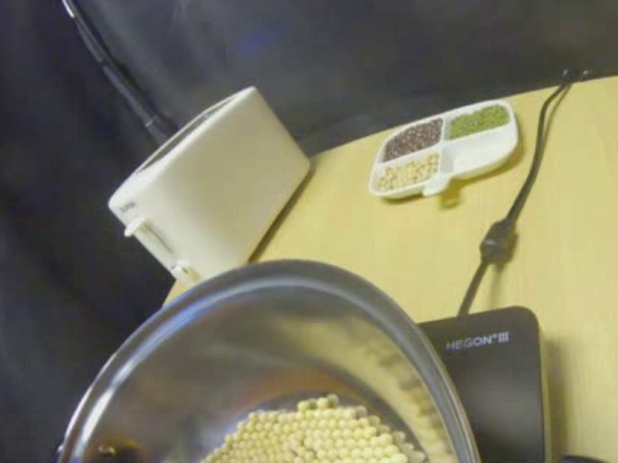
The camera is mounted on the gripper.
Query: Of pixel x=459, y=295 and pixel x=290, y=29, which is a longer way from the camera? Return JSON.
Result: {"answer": "pixel x=290, y=29"}
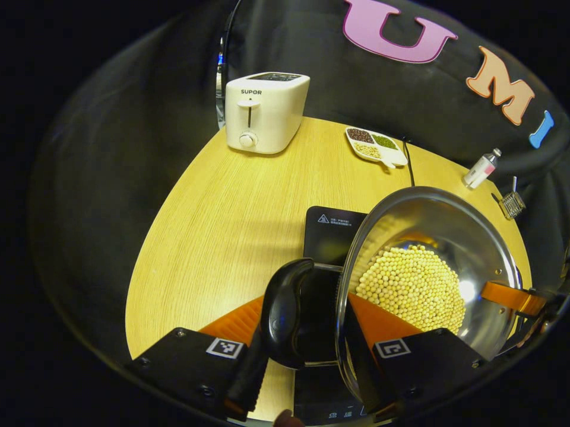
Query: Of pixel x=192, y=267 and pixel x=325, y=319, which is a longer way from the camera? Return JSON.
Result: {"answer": "pixel x=192, y=267"}
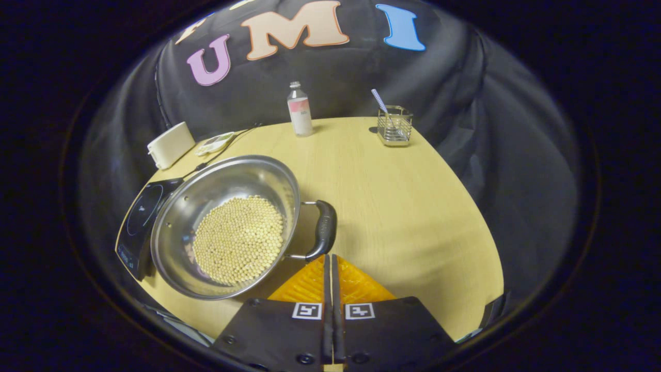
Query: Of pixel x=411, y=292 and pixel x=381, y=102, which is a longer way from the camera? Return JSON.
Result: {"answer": "pixel x=381, y=102"}
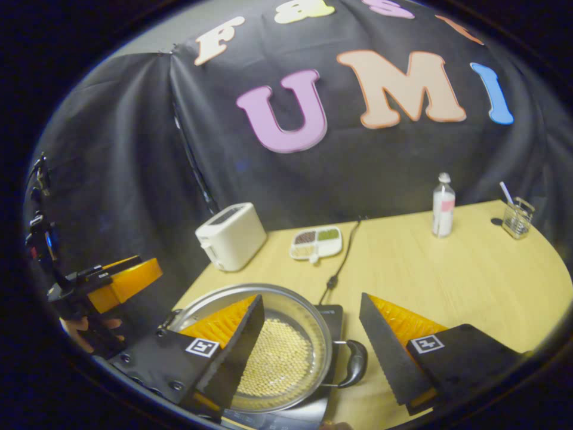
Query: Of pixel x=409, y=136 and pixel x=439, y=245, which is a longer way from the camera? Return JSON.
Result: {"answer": "pixel x=409, y=136"}
